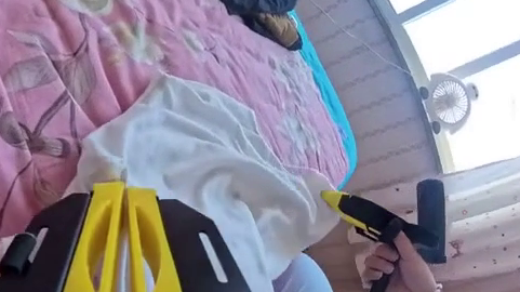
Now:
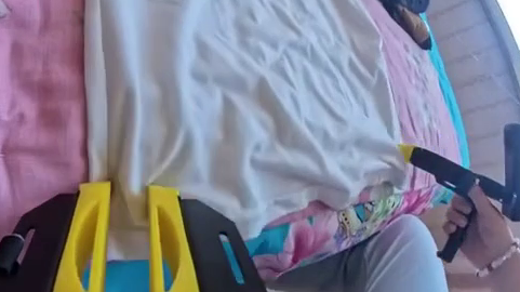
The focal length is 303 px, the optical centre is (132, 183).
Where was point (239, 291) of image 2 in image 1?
on the gripper
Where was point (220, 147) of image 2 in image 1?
out of view
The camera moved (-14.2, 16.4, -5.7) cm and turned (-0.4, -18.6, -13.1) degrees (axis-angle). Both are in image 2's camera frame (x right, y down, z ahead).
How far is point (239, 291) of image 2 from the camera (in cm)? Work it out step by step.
Match in image 1: it moves with the camera, so can't triangulate
Depth ≈ 7.8 cm
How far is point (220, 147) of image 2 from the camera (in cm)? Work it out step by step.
Match in image 1: out of view, so can't triangulate
Depth ≈ 22.5 cm
